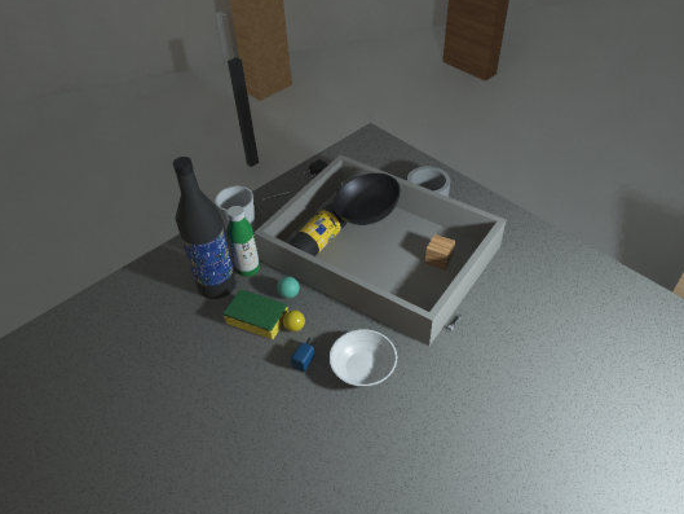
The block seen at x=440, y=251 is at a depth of 118 centimeters.
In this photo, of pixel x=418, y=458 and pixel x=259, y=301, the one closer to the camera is pixel x=418, y=458.
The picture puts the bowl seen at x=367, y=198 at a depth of 128 centimeters.
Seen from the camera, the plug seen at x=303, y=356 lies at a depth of 103 centimeters.
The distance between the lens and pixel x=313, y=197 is 131 centimeters.
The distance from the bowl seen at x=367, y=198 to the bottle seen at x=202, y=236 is 38 centimeters.
